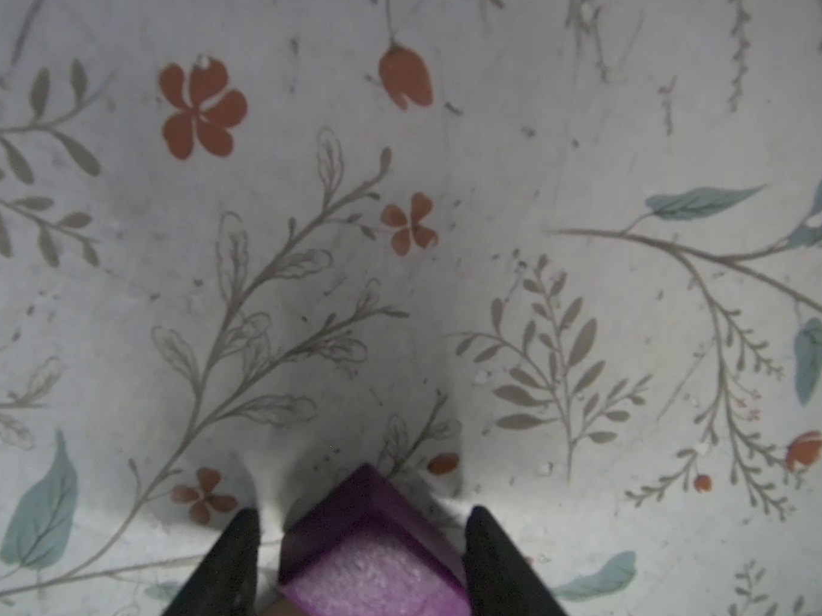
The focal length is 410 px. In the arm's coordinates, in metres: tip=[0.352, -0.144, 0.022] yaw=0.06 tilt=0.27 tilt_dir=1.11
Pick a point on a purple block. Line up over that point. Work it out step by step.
Purple block: at (376, 570)
Going straight down, the gripper lands at: (359, 527)
Error right in the picture: about 0.002 m
Error up in the picture: about -0.002 m
Picture right, in the arm's axes = (cos(yaw), sin(yaw)) = (cos(0.06), sin(0.06)) = (0.998, 0.060)
Picture up, in the arm's axes = (-sin(yaw), cos(yaw)) = (-0.060, 0.998)
Move = error right * picture right + error up * picture up = 0.002 * (0.998, 0.060) + (-0.002) * (-0.060, 0.998) = (0.002, -0.002) m
Goal = tip + move = (0.352, -0.144) + (0.002, -0.002) = (0.354, -0.146) m
Length of the move = sqrt(0.002^2 + (-0.002)^2) = 0.003 m
Already lined up (within 0.02 m)? 0.003 < 0.02, so yes
